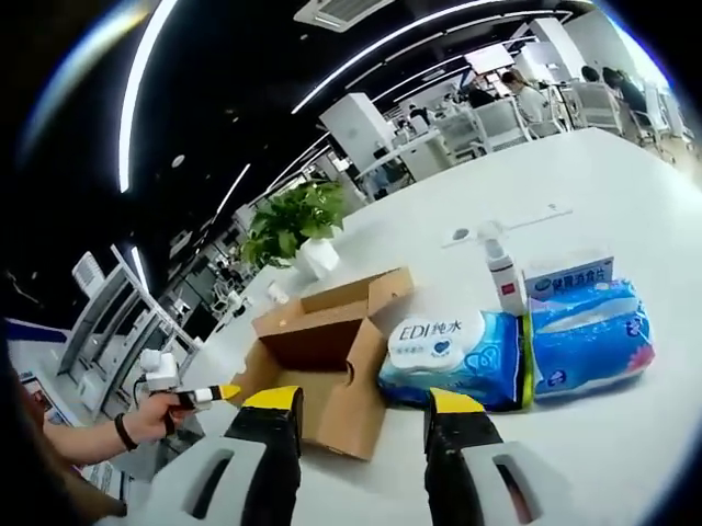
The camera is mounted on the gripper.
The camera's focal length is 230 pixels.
**Question:** How distant is the wipes pack at pixel (451,356) from point (420,473)? I need it in inches. Use a full sentence.
**Answer:** The distance from point (420,473) to the wipes pack at pixel (451,356) is 5.1in.

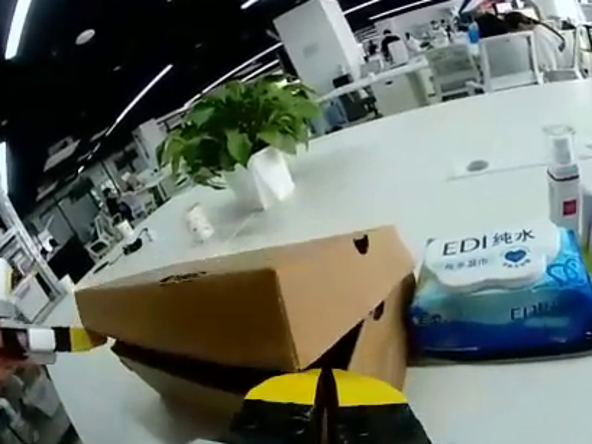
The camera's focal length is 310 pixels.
**Question:** How distant is point (461,184) from the lid at pixel (252,297)? I need it in inches. Use a full sentence.
**Answer:** The distance from the lid at pixel (252,297) to point (461,184) is 16.1in.

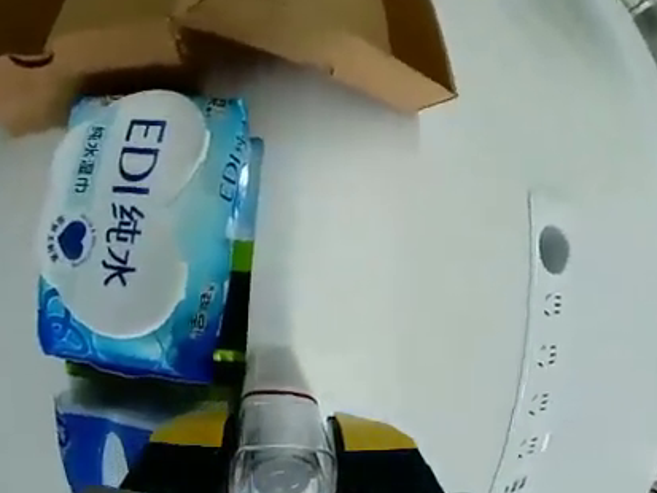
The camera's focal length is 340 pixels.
**Question:** How distant is point (172,205) from point (253,174)? I need it in inches. Use a full sentence.
**Answer:** The distance from point (253,174) to point (172,205) is 2.9in.

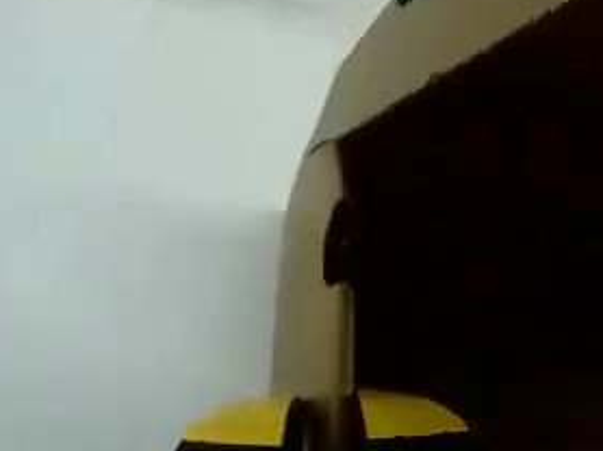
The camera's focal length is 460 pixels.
**Question:** How distant is point (74,306) from point (137,120)? I need it in inches. Use a full sentence.
**Answer:** The distance from point (137,120) to point (74,306) is 4.7in.

